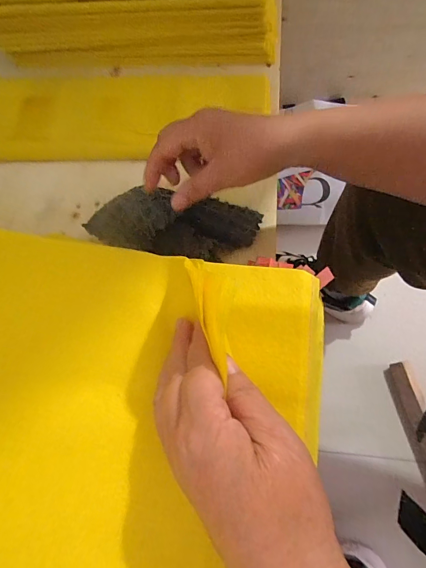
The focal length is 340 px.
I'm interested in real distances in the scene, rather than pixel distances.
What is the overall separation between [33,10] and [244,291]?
0.43m

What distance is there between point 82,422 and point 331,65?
83.7cm

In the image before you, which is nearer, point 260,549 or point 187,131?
point 260,549

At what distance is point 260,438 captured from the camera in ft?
0.58

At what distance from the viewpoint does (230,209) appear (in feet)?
1.10

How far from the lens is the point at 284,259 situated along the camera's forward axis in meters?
0.72

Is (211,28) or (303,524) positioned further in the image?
(211,28)

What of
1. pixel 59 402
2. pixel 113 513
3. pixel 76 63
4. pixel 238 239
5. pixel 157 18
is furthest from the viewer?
pixel 76 63

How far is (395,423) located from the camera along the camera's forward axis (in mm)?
670

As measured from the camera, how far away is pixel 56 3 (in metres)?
0.37

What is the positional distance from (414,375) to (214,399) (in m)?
0.61

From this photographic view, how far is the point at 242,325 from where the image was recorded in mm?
245

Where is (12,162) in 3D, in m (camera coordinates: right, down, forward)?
(-0.243, -0.150, 0.402)

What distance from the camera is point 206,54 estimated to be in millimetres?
418

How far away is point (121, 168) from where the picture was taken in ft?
1.26

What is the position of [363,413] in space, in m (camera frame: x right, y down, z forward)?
(0.284, 0.236, 0.681)

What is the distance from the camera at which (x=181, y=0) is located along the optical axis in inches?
13.98

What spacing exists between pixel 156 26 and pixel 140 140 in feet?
0.50

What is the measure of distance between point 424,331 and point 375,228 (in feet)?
1.52

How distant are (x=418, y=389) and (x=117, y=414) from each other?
60.4 cm

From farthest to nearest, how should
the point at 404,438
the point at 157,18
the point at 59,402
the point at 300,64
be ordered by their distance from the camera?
the point at 300,64, the point at 404,438, the point at 157,18, the point at 59,402

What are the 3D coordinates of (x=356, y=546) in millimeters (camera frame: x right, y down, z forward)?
(224, 403, 590)
